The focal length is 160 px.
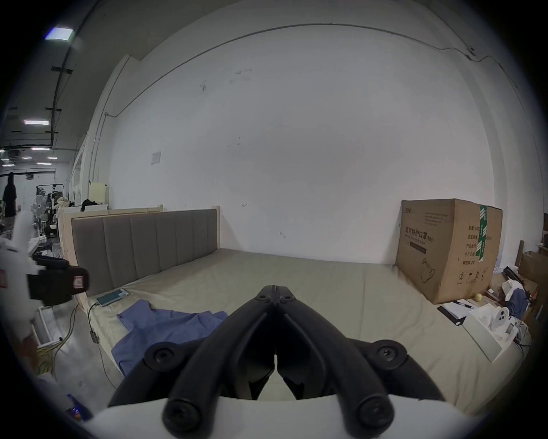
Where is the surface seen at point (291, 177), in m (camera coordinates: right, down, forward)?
(0.138, -0.321, 1.206)

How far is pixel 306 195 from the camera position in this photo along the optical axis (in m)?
1.187

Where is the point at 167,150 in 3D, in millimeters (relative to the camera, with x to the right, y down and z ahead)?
(-1273, -831, 1575)

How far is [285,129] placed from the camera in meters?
1.183

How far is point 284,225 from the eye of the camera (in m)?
1.253

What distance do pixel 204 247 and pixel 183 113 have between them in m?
1.611

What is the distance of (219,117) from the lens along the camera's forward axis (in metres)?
1.343

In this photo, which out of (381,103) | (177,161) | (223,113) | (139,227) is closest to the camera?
(139,227)

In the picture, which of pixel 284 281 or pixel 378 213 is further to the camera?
pixel 378 213

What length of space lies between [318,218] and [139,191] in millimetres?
2418

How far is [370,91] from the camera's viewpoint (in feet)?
3.040

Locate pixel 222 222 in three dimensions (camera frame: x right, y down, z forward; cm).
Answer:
(-46.2, 2.4, 141.8)

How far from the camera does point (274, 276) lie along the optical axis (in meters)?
0.880

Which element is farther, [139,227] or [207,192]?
[207,192]

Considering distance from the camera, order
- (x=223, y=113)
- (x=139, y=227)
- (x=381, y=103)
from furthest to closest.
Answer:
(x=223, y=113), (x=381, y=103), (x=139, y=227)

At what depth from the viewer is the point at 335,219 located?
1138mm

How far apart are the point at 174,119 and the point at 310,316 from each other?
91.13 inches

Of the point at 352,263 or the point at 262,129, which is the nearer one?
the point at 352,263

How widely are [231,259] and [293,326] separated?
1.122 metres

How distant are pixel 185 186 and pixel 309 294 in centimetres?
153.2

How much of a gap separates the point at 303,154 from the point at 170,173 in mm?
1465

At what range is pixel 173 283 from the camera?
682 millimetres

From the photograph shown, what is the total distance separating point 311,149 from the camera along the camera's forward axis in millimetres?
1141
